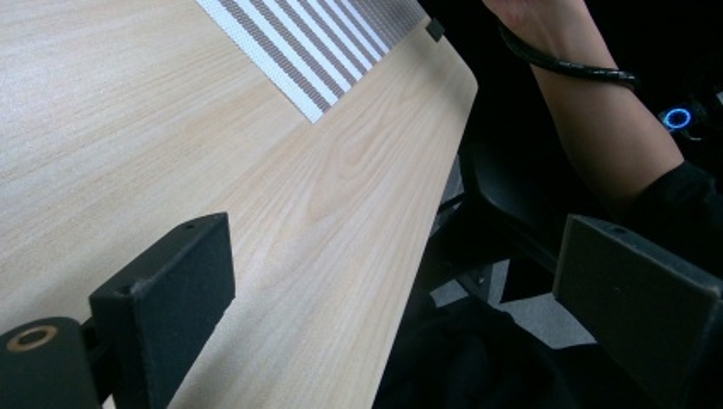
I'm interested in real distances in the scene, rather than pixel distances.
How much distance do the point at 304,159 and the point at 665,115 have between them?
126.4 cm

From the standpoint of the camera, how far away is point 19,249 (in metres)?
0.102

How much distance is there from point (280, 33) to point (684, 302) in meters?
0.227

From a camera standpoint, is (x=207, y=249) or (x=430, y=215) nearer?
(x=207, y=249)

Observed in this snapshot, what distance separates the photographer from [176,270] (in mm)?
70

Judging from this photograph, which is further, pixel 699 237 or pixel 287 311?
pixel 699 237

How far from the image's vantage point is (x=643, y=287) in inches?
2.79

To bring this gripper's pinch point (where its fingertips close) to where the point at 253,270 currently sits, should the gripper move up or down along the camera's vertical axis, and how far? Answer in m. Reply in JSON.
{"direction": "down", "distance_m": 0.018}

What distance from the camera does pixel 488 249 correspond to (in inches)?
17.57

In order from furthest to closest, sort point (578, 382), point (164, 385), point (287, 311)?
point (578, 382) → point (287, 311) → point (164, 385)

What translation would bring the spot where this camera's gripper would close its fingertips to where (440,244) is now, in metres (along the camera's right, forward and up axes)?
(0.093, 0.365, -0.044)

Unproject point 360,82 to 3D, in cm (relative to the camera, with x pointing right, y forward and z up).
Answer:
(-0.1, 26.2, 8.7)

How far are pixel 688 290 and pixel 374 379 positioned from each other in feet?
0.416

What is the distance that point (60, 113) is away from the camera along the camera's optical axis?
0.405 feet

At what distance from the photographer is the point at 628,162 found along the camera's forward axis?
34.9 cm

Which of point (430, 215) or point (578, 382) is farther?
point (578, 382)

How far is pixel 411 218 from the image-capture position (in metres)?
0.232

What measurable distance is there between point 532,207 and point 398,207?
0.229m

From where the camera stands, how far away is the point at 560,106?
354 mm

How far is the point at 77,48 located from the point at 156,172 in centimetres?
5.5

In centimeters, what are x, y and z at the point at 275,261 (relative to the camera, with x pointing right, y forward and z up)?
(-3.6, 15.5, -2.4)

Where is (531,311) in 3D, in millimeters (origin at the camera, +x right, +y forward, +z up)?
(635, 1382, -398)

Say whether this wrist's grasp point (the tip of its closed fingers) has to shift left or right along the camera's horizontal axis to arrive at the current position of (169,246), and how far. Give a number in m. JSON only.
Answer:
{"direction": "left", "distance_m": 0.049}

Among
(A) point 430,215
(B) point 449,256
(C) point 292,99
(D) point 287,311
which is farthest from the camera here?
(B) point 449,256

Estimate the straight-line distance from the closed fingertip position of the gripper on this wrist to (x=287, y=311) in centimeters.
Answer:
6.3

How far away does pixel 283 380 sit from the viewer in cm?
13.5

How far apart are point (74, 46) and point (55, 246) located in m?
0.078
